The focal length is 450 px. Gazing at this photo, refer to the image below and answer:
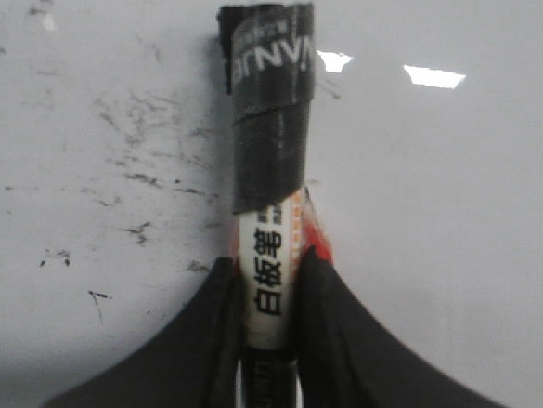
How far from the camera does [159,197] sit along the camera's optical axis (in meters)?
0.13

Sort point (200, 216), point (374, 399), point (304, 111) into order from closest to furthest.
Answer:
1. point (374, 399)
2. point (304, 111)
3. point (200, 216)

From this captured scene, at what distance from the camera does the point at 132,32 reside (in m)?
0.12

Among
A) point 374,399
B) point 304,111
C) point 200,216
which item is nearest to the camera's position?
point 374,399

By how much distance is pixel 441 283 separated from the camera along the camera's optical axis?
5.41 inches

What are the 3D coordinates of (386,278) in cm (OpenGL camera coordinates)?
(3.4, -2.2, -13.7)

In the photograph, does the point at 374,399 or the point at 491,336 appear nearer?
the point at 374,399

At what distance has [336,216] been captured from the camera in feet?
0.43

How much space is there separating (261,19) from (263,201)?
0.138 feet

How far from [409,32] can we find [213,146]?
6.0cm

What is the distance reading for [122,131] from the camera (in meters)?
0.12

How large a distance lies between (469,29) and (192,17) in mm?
72

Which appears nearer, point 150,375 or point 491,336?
point 150,375

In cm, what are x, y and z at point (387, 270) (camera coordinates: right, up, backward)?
(3.5, -2.0, -13.6)

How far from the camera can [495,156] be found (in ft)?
0.42

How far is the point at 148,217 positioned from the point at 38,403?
0.233ft

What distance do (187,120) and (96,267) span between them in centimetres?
5.1

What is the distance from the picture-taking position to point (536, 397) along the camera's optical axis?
0.15 metres

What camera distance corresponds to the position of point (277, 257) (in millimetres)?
114

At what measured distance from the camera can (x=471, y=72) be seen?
0.399 feet

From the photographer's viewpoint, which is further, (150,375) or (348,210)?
(348,210)

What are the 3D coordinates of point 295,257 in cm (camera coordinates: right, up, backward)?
(0.6, -1.4, -11.5)

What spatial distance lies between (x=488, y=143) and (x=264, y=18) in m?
0.07
